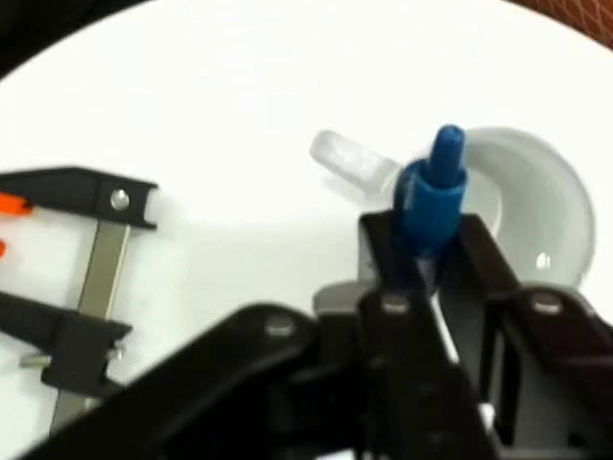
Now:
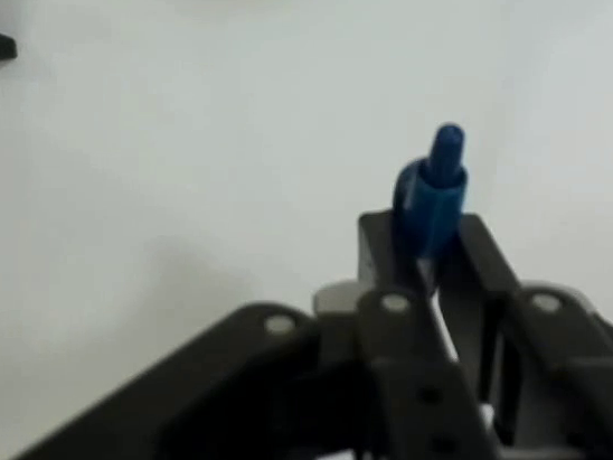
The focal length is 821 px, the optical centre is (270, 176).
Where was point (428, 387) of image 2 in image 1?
on the gripper
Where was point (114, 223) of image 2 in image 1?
out of view
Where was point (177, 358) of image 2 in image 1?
on the gripper
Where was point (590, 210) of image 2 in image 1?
out of view
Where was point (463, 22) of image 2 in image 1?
hidden
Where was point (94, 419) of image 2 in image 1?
on the gripper
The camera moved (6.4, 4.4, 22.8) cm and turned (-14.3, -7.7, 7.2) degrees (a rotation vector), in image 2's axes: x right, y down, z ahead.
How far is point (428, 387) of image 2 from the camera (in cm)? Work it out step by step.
Same point in image 1: it moves with the camera, so can't triangulate
Depth ≈ 9.9 cm
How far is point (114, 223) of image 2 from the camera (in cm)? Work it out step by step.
Same point in image 1: out of view, so can't triangulate
Depth ≈ 25.1 cm
